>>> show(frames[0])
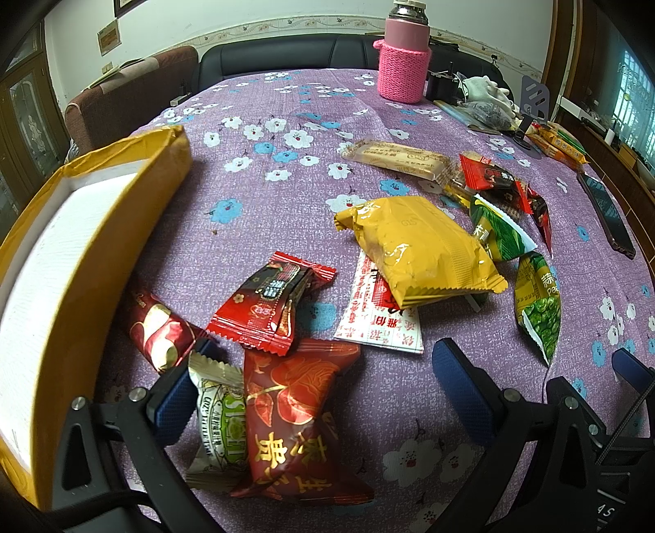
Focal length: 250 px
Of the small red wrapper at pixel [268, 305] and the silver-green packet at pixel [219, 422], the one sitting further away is the small red wrapper.
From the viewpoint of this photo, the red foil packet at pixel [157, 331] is 4.0 inches away.
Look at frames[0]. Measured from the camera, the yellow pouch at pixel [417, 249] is 3.9 inches away.
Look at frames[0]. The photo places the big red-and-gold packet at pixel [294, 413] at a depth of 2.7 inches.
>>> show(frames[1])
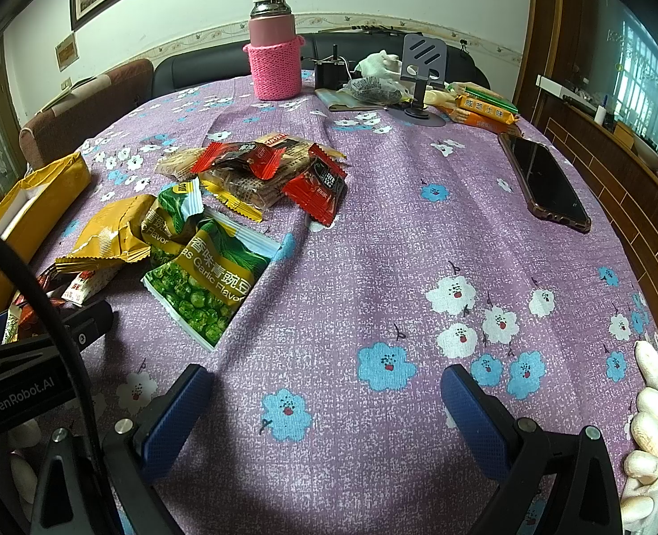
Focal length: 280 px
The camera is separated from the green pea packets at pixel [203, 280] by 4.6 inches.
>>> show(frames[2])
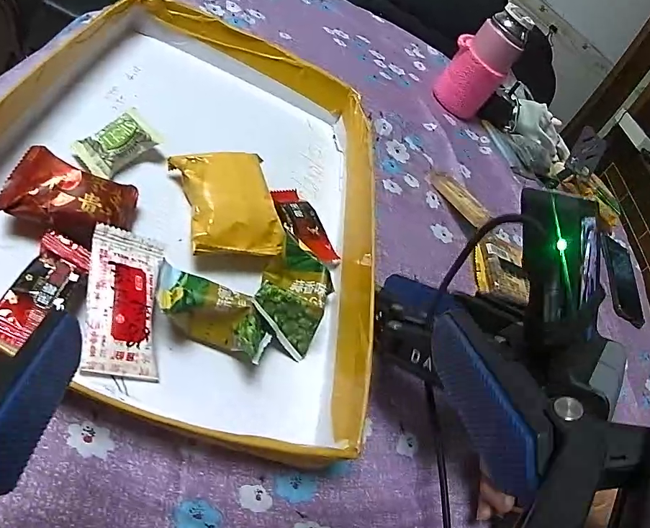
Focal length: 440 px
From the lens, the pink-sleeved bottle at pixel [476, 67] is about 21.6 inches away.
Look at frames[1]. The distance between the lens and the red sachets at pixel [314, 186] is 6.6 inches.
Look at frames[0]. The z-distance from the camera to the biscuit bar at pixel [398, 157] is 6.9 inches.
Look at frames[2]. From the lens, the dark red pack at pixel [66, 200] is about 7.3 inches away.
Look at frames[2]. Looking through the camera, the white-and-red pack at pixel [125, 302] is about 7.5 inches away.
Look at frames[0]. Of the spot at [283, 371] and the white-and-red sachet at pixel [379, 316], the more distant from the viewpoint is the white-and-red sachet at pixel [379, 316].
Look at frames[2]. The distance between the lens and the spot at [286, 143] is 13.8 inches.
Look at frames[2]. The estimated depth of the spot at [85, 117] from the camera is 9.9 inches.
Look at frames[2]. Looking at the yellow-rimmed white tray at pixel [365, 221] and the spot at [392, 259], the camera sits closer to the yellow-rimmed white tray at pixel [365, 221].
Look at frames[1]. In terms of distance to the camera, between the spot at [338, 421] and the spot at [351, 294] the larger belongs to the spot at [351, 294].
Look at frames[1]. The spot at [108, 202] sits 8.1 inches from the camera.
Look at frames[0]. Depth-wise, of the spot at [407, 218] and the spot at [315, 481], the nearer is the spot at [315, 481].
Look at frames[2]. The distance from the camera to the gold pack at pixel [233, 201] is 9.8 inches.
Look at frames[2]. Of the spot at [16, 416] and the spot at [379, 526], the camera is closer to the spot at [16, 416].
